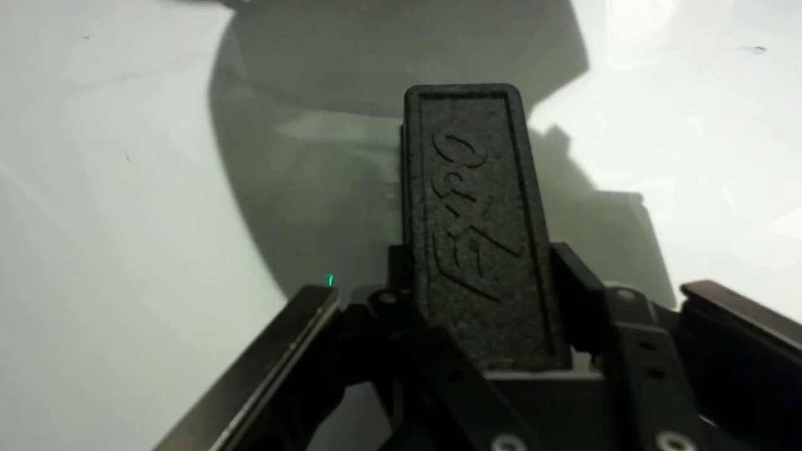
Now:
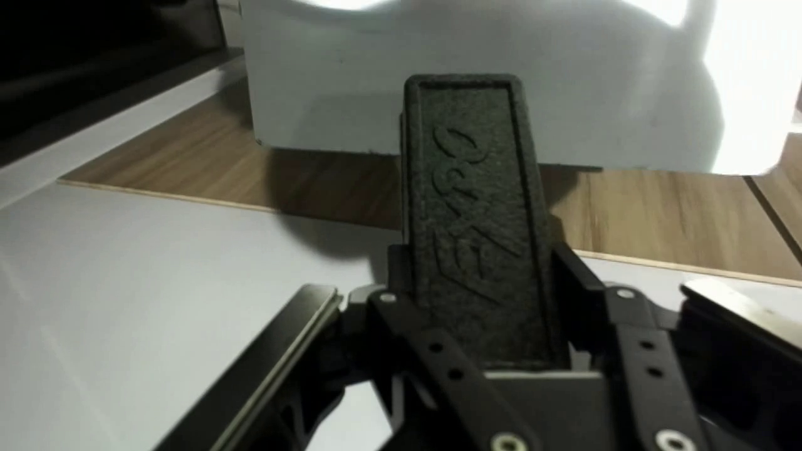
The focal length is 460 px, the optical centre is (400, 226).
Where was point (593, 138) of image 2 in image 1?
out of view
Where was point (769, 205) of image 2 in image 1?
out of view
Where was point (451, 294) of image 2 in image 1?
moved
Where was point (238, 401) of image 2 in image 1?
on the gripper
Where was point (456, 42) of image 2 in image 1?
out of view
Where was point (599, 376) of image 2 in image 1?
on the gripper
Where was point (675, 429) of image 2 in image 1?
on the gripper
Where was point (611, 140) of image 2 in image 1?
out of view
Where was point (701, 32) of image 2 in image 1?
out of view
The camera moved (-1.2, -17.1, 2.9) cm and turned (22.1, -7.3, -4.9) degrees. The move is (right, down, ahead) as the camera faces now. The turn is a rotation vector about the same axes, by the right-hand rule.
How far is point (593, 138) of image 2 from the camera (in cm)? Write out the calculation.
In image 1: out of view, so can't triangulate
Depth ≈ 24.2 cm
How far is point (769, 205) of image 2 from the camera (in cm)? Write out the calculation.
In image 1: out of view, so can't triangulate
Depth ≈ 51.7 cm
